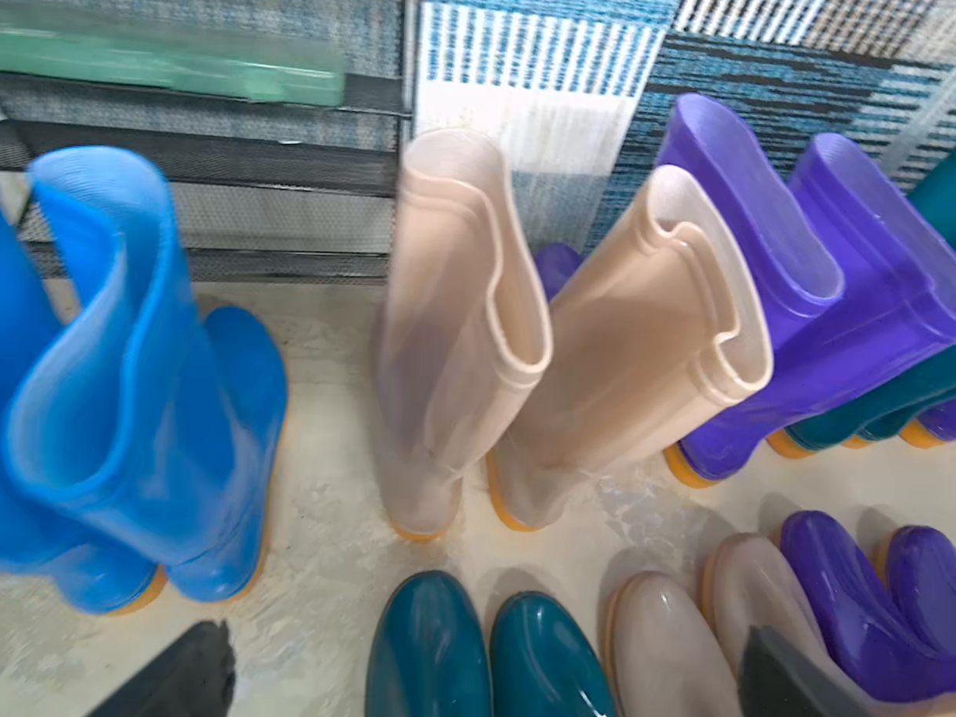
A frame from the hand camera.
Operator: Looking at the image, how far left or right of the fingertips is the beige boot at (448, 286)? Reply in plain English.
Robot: 0.9 in to the left to line up with the beige boot at (448, 286).
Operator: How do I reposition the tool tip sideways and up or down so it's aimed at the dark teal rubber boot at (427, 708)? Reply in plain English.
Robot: Move 1.4 in to the left and 9.1 in down to align with the dark teal rubber boot at (427, 708).
